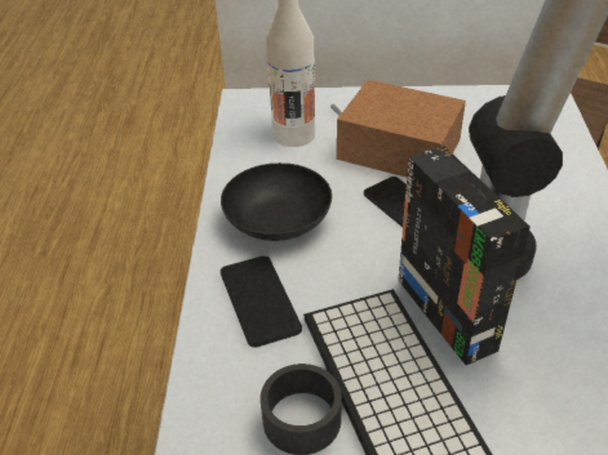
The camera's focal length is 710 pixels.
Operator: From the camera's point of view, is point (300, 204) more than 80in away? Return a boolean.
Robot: false
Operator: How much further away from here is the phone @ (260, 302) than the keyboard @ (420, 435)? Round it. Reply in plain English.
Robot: I'd say 7in.
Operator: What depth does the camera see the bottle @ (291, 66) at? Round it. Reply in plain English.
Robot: Estimated at 45in.
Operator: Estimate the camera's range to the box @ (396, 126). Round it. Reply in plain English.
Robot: It's about 45in away.
